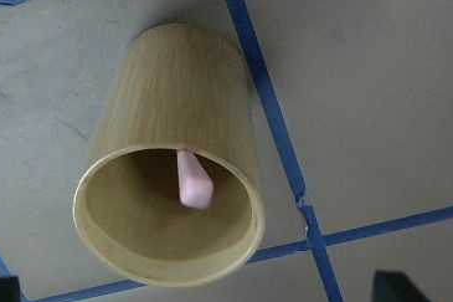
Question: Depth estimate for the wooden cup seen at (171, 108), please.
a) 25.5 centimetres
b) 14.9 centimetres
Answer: a)

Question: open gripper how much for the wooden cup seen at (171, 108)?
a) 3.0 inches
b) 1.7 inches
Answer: a)

